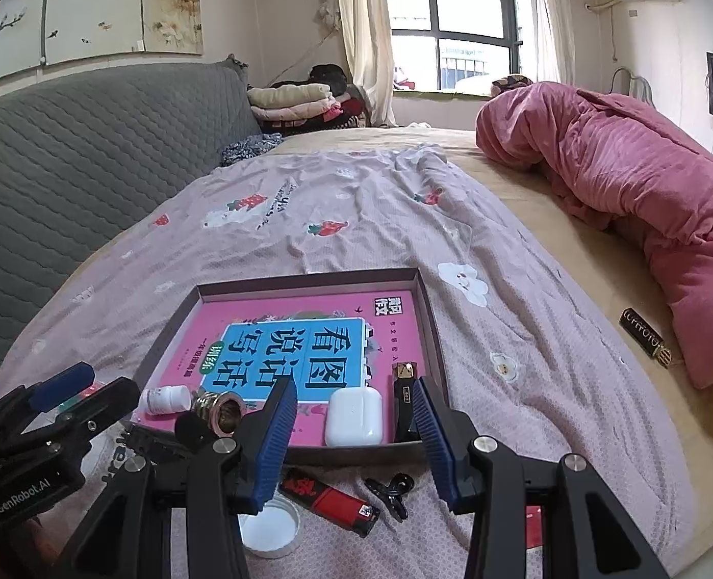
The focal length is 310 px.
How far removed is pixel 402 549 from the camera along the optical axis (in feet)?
0.511

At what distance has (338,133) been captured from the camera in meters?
1.576

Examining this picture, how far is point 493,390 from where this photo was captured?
0.841 ft

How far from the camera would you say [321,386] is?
27.8 cm

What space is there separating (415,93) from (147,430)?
10.087 ft

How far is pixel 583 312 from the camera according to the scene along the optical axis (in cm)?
32.6

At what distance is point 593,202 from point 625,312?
29.6 centimetres

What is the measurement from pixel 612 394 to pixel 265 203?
73.3 centimetres

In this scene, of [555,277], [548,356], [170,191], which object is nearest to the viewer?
[548,356]

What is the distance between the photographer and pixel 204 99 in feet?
3.789

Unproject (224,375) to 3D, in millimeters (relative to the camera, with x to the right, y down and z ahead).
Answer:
(-138, 88, 297)

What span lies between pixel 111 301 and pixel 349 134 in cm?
141.2

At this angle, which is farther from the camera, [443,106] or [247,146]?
[443,106]

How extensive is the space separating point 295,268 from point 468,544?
411mm

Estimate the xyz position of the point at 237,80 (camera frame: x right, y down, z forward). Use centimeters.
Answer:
(-70.5, -126.3, 147.0)

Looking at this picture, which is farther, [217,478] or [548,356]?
[548,356]

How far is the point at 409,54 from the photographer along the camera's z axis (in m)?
2.693

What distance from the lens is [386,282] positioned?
38.5cm

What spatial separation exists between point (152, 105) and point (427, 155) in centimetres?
100.1

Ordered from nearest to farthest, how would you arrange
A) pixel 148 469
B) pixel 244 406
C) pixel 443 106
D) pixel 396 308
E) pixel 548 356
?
pixel 148 469
pixel 244 406
pixel 548 356
pixel 396 308
pixel 443 106

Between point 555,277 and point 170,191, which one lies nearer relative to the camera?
point 555,277

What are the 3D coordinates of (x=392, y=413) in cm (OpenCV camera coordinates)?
(3.0, 10.3, 24.5)

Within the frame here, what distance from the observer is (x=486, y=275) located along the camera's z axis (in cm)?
41.5
